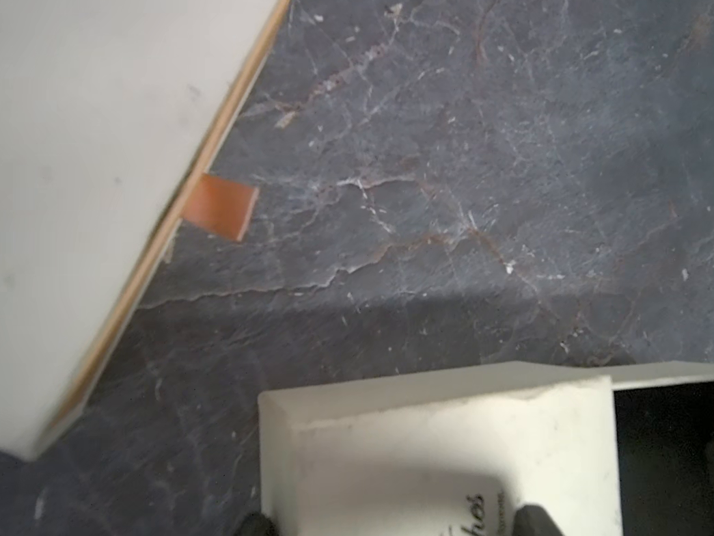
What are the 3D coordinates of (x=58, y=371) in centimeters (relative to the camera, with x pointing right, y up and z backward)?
(-4.2, -1.4, -6.8)

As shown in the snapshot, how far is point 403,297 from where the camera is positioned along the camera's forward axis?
0.128 metres

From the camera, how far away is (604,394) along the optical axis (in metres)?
0.105

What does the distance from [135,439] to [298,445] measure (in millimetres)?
44

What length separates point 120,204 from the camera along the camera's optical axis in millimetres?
73

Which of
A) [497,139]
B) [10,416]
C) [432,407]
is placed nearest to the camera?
[10,416]

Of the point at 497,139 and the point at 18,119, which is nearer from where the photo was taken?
the point at 18,119

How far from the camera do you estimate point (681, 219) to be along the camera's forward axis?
17.6 cm

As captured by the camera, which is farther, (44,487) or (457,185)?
(457,185)

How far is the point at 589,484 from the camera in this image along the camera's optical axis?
100mm

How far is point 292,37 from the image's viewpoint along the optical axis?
0.404 feet

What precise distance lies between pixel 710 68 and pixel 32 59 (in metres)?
0.242

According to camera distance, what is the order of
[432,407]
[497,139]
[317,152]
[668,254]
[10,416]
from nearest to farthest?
[10,416] → [432,407] → [317,152] → [497,139] → [668,254]

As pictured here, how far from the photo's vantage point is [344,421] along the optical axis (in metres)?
0.081

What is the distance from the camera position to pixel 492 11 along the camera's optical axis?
5.87 inches

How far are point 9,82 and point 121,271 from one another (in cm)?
2.9

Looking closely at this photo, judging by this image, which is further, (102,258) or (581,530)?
(581,530)

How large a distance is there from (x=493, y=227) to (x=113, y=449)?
0.114m

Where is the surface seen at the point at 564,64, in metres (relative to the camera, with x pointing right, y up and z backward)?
(0.074, 0.067, -0.159)

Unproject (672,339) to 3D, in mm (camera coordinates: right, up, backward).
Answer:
(122, -26, -167)

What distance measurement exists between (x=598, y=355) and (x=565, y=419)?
0.213ft

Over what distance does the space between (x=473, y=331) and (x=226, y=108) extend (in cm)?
9.0

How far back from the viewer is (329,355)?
11.9cm
